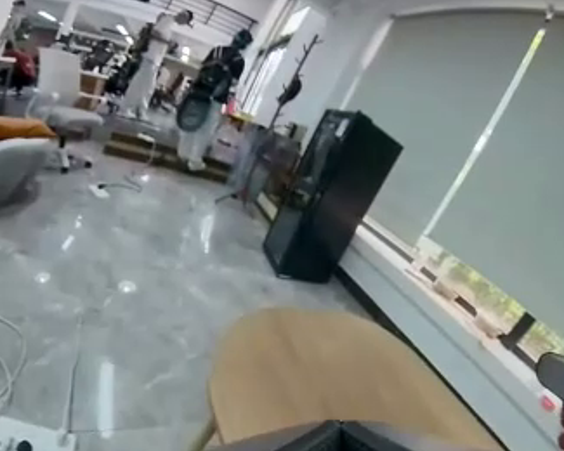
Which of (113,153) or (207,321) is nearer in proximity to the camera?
(207,321)

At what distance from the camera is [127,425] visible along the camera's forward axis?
527mm

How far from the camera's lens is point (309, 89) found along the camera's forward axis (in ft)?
10.264

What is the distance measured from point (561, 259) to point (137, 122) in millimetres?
4267

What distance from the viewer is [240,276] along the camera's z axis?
4.761ft

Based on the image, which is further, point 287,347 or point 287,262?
point 287,262

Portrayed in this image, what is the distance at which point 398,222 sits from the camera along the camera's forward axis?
5.937 feet

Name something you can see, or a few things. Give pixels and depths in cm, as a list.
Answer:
- wooden tabletop (309, 370): 37.5 cm

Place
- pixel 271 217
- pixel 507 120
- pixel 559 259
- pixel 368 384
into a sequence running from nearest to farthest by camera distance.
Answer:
pixel 368 384 → pixel 559 259 → pixel 507 120 → pixel 271 217

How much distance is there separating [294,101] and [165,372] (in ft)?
11.122

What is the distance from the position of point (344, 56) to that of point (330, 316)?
302.7 cm

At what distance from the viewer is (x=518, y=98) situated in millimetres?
1220

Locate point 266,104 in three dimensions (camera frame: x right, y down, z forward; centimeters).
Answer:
(-28.3, -193.4, 426.6)

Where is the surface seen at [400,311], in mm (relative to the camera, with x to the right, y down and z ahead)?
(690, 490, 1375)

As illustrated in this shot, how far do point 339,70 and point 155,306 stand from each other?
2836 mm

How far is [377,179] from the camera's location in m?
1.517

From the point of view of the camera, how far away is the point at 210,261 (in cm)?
148.8

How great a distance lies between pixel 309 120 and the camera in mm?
2938
